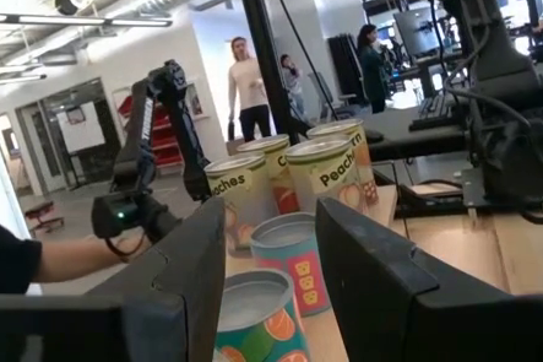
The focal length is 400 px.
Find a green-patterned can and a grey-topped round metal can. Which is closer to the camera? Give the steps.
Green-patterned can: pixel (259, 327), depth ≈ 20.0 cm
Grey-topped round metal can: pixel (321, 158), depth ≈ 36.5 cm
Depths: 20.0 < 36.5
Closer to the camera: green-patterned can
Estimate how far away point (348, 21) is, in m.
5.31
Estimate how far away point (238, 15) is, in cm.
557.0
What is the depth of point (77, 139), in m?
5.26
